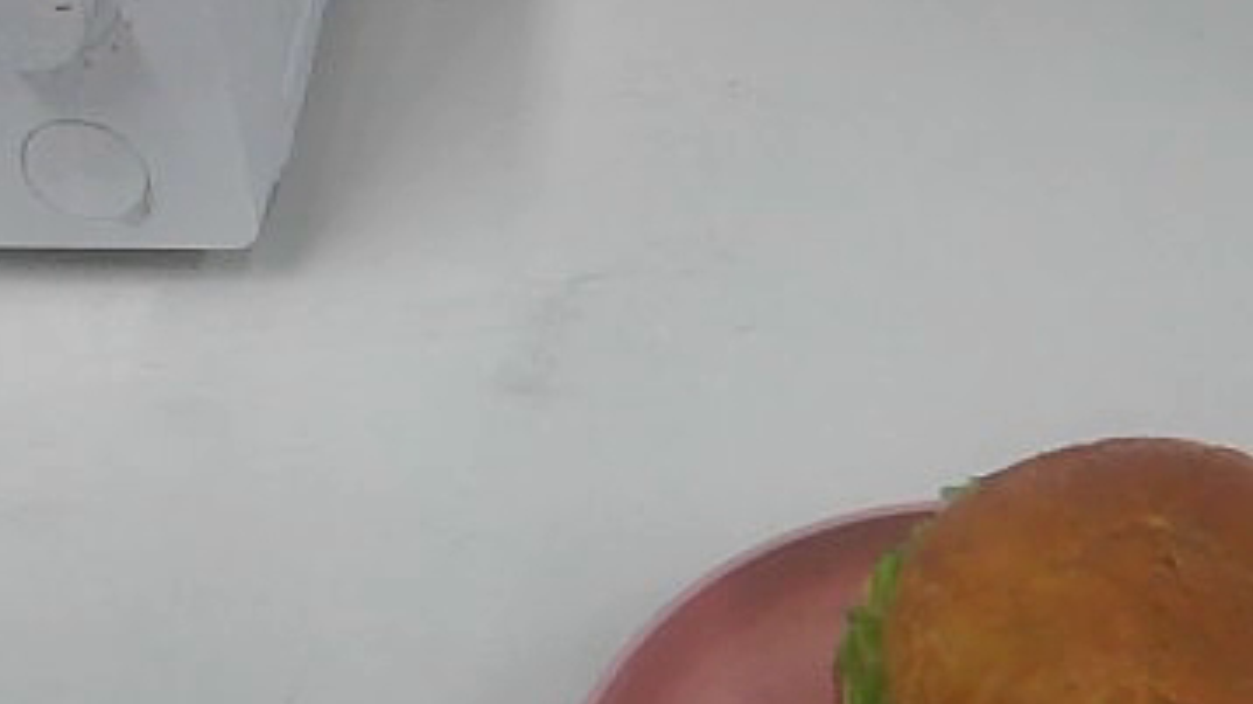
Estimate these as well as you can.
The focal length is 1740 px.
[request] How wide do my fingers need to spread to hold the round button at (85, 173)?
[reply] 3.6 centimeters
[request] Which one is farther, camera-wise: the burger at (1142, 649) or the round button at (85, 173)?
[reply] the round button
